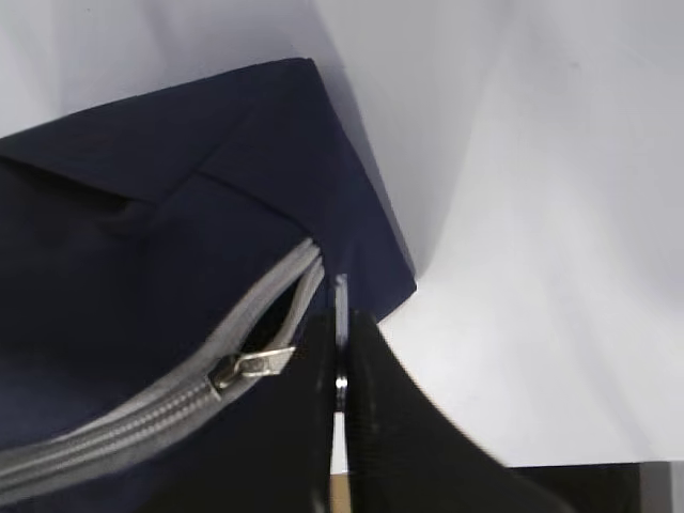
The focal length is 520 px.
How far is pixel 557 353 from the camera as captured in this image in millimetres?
268

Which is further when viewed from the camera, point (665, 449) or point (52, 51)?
point (52, 51)

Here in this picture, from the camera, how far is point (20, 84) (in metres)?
0.35

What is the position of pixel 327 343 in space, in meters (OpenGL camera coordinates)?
(-0.003, -0.021, -0.101)

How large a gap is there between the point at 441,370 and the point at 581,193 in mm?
128

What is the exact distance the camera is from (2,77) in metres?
0.36

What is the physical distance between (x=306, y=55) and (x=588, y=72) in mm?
129

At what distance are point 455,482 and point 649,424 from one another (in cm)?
25.4

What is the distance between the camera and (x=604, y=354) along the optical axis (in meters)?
0.26

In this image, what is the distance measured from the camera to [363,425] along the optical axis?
3.00 inches

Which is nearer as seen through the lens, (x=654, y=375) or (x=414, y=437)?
(x=414, y=437)

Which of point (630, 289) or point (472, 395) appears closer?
point (630, 289)

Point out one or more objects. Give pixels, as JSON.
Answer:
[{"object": "zipper slider", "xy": [251, 366]}, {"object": "grey zipper", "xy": [118, 433]}]

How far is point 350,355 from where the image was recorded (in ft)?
0.32

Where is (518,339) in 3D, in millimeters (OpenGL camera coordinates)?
(91, -53, -274)

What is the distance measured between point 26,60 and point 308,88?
0.22 meters

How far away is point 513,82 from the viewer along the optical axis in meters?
0.23

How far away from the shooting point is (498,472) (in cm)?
6.3
